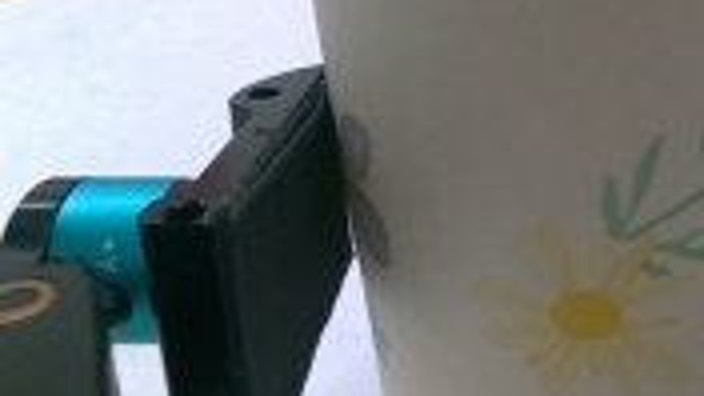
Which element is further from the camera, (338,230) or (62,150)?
(62,150)

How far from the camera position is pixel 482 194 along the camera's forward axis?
0.073 m

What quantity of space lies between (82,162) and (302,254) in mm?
248

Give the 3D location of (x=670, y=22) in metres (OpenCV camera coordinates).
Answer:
(0.023, -0.013, 0.060)

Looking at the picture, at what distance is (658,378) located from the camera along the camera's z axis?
0.078 m

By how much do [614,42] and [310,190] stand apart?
0.125 feet

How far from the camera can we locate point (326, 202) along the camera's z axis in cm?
9.4

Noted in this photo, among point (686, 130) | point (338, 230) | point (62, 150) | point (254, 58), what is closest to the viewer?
point (686, 130)

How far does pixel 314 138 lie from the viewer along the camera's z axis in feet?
0.296

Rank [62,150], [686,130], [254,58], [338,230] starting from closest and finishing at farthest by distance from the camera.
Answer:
[686,130] → [338,230] → [62,150] → [254,58]

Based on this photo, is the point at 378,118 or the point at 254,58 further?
the point at 254,58

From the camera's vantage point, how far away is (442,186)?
0.076 metres

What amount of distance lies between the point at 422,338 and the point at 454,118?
0.090 ft

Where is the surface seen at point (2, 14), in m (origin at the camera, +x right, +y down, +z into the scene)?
(-0.158, -0.086, 0.432)

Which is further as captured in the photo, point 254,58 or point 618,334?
point 254,58

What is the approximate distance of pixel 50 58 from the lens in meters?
0.392

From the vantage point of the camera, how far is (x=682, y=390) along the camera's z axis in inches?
3.12

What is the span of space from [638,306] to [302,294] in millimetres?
33

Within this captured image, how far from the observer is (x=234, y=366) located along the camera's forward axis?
0.078 m

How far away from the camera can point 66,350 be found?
67 millimetres

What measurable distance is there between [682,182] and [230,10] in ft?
1.234

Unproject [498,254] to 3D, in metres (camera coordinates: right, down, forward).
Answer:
(0.013, 0.005, 0.076)
